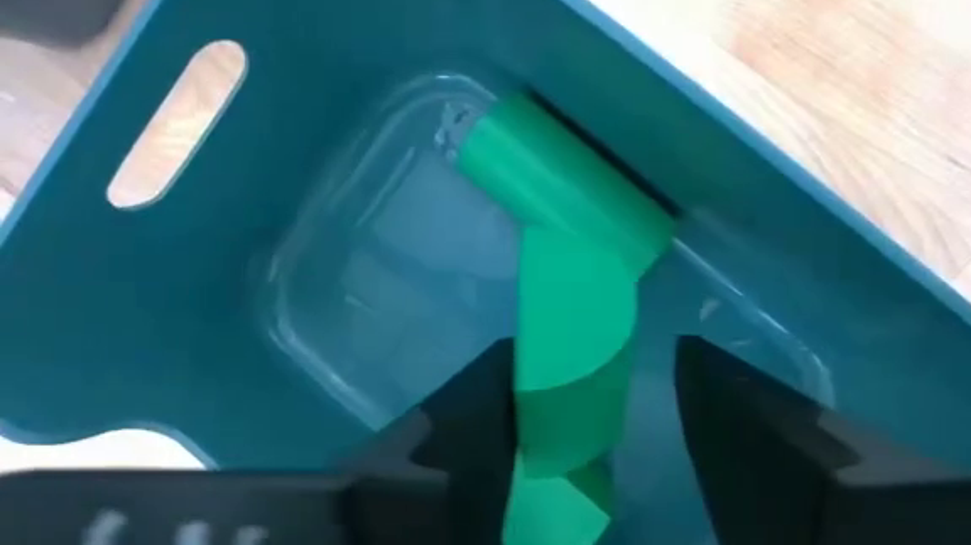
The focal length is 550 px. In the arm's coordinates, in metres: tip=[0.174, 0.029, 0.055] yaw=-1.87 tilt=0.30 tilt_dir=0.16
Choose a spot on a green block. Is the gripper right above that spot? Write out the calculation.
Green block: at (575, 356)
Going straight down, the gripper lands at: (604, 301)
Gap right in the image ≈ -0.002 m
Gap up in the image ≈ 0.007 m (measured parallel to the ground, though from here the point appears below the landing spot)
Image right, in the arm's axes = (cos(yaw), sin(yaw)) = (cos(-1.87), sin(-1.87)) = (-0.295, -0.956)
Image up, in the arm's axes = (-sin(yaw), cos(yaw)) = (0.956, -0.295)
Move = gap right * image right + gap up * image up = -0.002 * (-0.295, -0.956) + 0.007 * (0.956, -0.295) = (0.007, 0.000) m
Goal = tip + move = (0.174, 0.029) + (0.007, 0.000) = (0.181, 0.029) m
Distance to move = sqrt(0.007^2 + 0.000^2) = 0.007 m
Lined up (within 0.02 m)? 0.007 < 0.02, so yes
